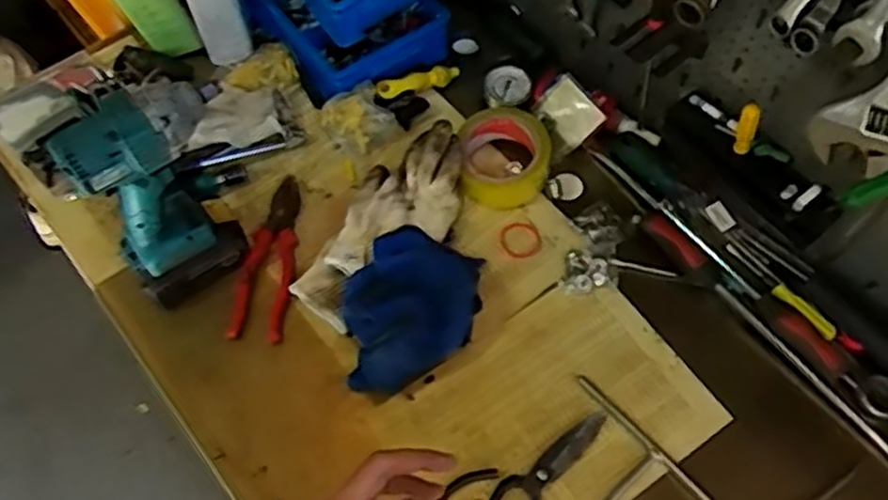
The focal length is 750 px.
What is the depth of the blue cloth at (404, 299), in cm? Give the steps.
Edge pixels: (402, 225), (401, 389)
Real size across the line of sight ≈ 16.5 cm
Size in the image = √((402 − 401)² + (389 − 225)²) = 164 px
Distance = focal length × real size ÷ size in the image = 750 × 16.5 ÷ 164 = 75.5 cm
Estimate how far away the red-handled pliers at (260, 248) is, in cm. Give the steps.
Edge pixels: (299, 190), (268, 337)
Real size across the line of sight ≈ 16.3 cm
Size in the image = √((299 − 268)² + (337 − 190)²) = 150 px
Distance = focal length × real size ÷ size in the image = 750 × 16.3 ÷ 150 = 81.5 cm
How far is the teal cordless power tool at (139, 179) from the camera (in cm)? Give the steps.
Edge pixels: (104, 96), (227, 268)
Real size across the line of sight ≈ 19.5 cm
Size in the image = √((227 − 104)² + (268 − 96)²) = 211 px
Distance = focal length × real size ÷ size in the image = 750 × 19.5 ÷ 211 = 69.3 cm
